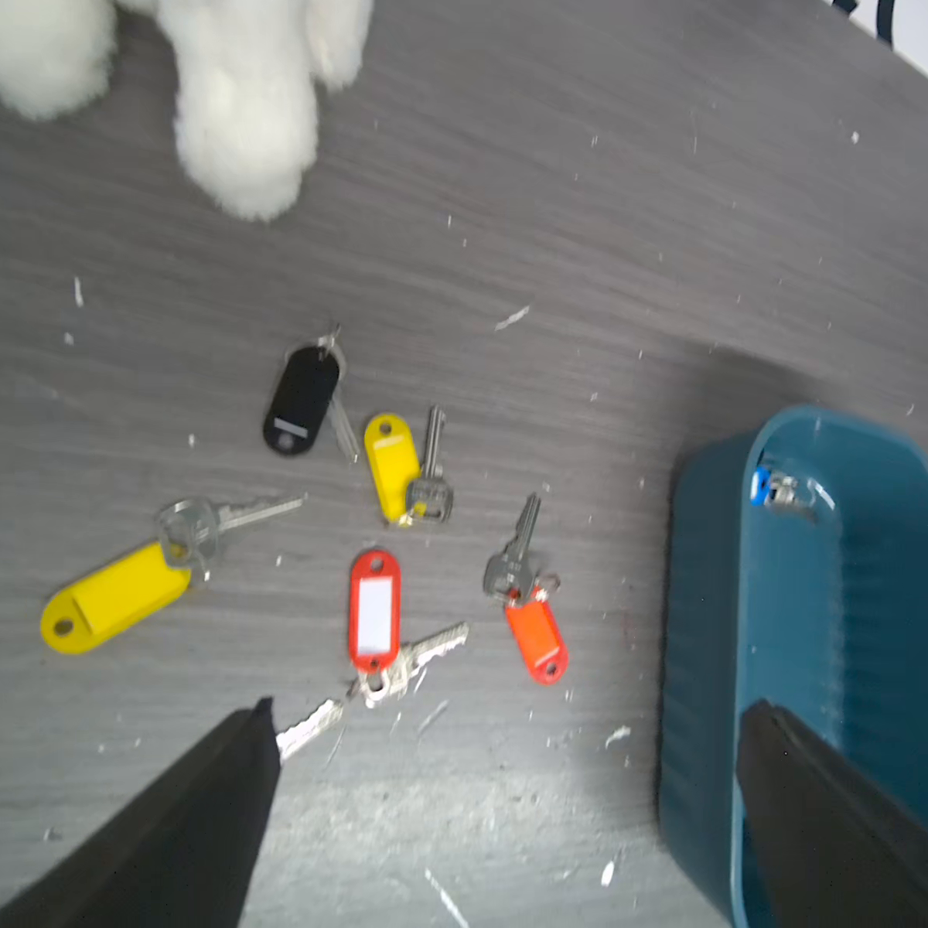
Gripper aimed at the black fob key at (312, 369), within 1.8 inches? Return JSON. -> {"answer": false}
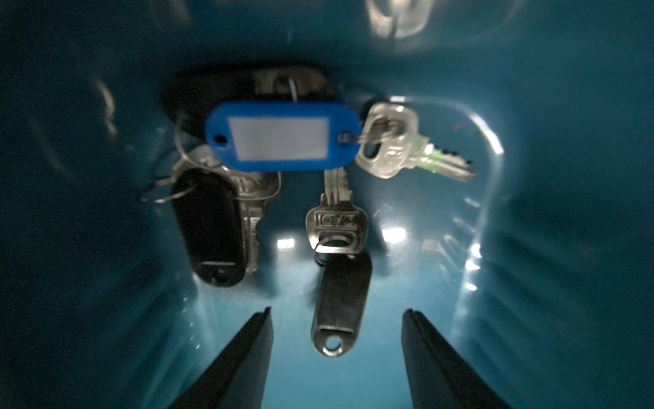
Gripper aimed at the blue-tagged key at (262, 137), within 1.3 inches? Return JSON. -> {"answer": false}
